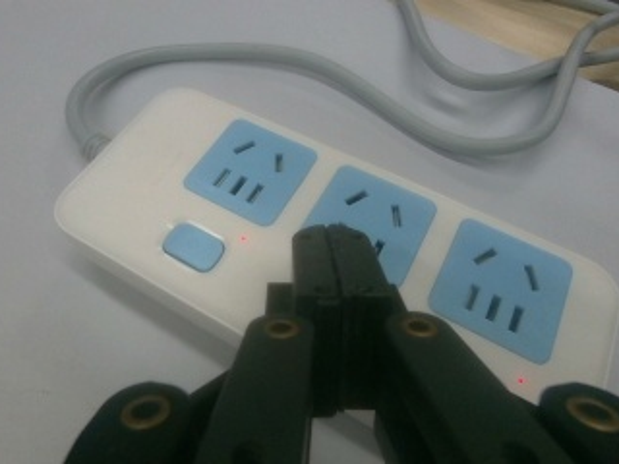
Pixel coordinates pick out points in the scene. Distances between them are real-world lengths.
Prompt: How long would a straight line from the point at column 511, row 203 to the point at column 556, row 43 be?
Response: approx. 5.6 inches

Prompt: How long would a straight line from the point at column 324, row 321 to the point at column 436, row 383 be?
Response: approx. 1.0 inches

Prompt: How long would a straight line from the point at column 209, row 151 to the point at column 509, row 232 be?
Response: approx. 3.9 inches

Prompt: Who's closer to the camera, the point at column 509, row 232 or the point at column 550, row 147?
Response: the point at column 509, row 232

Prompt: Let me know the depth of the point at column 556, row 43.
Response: approx. 9.9 inches

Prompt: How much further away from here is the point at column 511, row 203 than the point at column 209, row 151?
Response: approx. 1.2 inches

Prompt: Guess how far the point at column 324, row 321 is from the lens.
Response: approx. 3.0 inches

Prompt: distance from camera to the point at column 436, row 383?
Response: approx. 2.3 inches

